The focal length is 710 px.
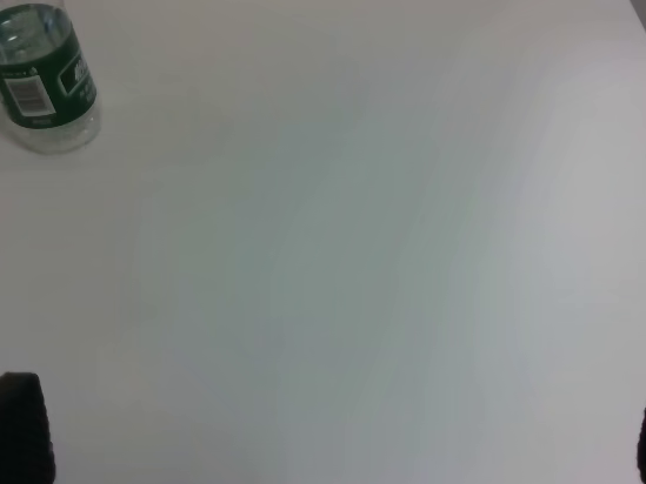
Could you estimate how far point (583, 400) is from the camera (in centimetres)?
33.5

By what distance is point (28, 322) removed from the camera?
37.4cm

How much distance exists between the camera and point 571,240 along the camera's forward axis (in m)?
0.396

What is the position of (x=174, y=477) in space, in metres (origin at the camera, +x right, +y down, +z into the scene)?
(-0.066, 0.106, 0.318)

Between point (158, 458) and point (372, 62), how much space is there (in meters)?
0.306

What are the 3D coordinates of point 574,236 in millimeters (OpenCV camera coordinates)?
(141, -3, 397)

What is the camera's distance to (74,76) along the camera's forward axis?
426mm

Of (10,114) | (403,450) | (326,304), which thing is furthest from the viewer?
(10,114)

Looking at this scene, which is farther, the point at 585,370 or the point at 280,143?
the point at 280,143

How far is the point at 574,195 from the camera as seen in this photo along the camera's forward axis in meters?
0.417

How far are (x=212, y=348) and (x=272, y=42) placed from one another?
25.5 centimetres

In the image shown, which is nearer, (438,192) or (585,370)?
(585,370)

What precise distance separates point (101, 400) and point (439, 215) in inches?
8.19

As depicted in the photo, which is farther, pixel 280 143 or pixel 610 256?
pixel 280 143

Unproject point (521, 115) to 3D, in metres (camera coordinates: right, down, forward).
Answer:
(0.128, -0.082, 0.462)

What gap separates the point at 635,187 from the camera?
16.52 inches

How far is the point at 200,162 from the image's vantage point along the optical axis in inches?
17.51

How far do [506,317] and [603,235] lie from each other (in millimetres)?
81

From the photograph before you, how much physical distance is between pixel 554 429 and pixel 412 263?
113 millimetres

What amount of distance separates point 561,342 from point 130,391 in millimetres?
215

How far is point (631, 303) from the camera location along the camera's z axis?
36.9 centimetres

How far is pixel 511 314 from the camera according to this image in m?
0.367

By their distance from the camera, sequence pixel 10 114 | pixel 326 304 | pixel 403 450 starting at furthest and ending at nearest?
pixel 10 114 > pixel 326 304 > pixel 403 450
